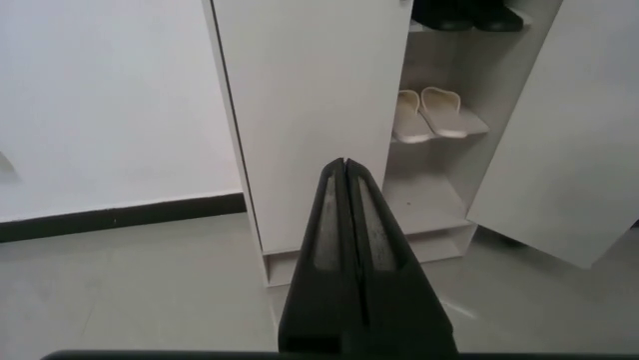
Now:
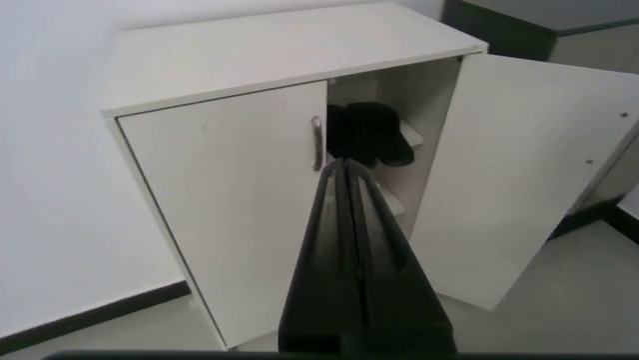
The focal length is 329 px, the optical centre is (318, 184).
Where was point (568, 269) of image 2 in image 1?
out of view
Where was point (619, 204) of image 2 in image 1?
out of view
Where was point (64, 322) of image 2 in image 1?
[106, 216]
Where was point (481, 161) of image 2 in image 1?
[623, 21]
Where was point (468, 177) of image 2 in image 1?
[595, 51]
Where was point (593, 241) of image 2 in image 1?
out of view
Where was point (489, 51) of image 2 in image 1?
out of view
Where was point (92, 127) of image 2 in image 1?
out of view
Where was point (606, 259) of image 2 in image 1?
out of view
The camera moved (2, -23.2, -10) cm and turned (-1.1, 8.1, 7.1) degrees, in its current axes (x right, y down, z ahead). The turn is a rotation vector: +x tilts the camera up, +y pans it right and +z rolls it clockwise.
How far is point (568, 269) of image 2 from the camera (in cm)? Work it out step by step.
In image 1: out of view, so can't triangulate
Estimated depth ≈ 113.5 cm
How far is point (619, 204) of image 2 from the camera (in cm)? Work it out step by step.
In image 1: out of view, so can't triangulate
Estimated depth ≈ 129.8 cm
